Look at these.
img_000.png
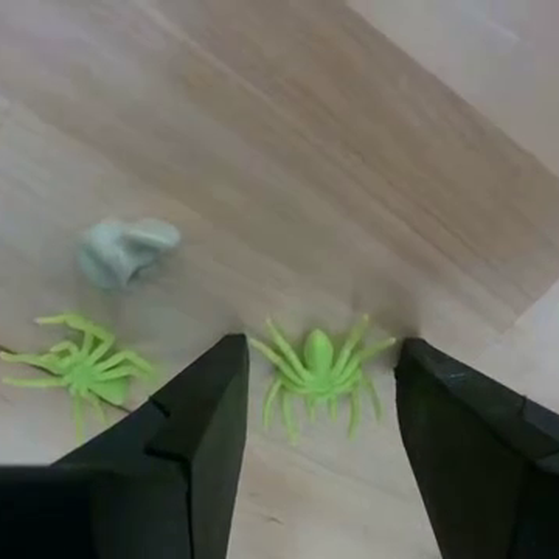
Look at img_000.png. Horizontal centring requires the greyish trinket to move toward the right.
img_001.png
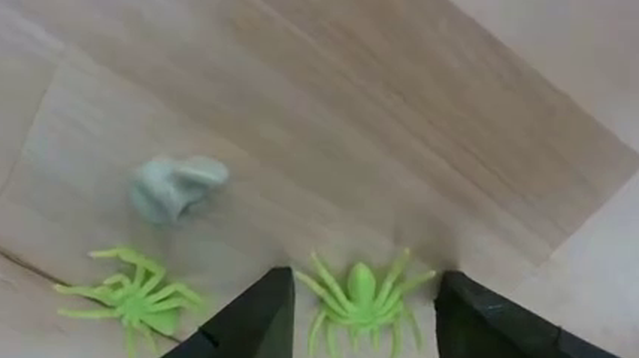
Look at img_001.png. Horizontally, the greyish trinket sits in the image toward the left.
